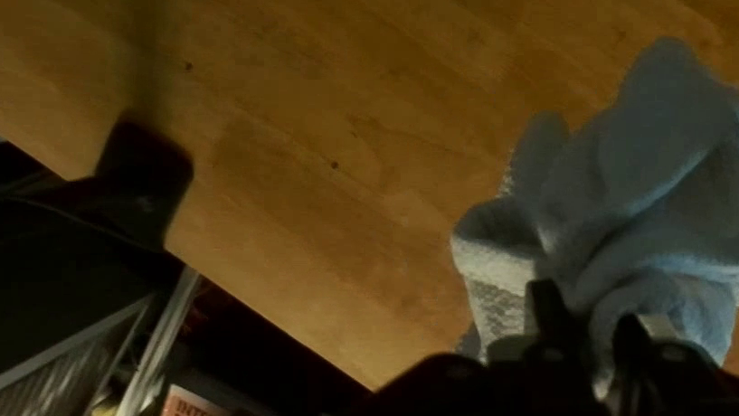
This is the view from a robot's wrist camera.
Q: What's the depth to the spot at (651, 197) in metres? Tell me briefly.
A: About 0.154 m from the camera.
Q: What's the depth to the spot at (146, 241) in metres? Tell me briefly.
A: About 0.580 m from the camera.
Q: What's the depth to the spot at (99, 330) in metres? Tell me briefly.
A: About 1.308 m from the camera.
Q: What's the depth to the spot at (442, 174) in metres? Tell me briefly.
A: About 0.501 m from the camera.
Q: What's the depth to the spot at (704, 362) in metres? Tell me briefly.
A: About 0.118 m from the camera.
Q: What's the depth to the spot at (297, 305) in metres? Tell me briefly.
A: About 0.574 m from the camera.
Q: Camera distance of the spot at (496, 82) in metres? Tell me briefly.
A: 0.471 m.
